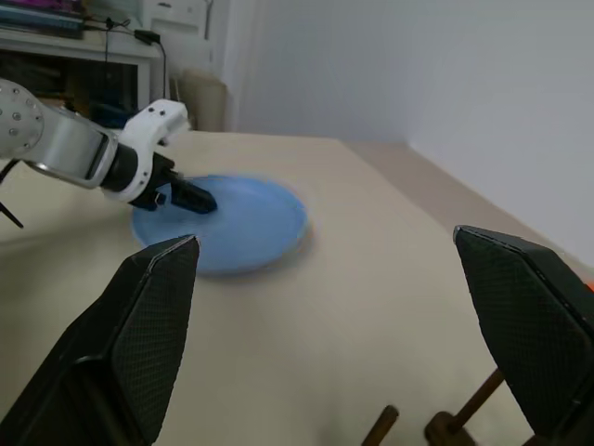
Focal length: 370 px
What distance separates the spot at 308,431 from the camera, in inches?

10.2 in

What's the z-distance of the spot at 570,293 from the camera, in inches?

2.5 in

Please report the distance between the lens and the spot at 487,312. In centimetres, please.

8.6 cm

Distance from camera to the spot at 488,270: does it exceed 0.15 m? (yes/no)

no

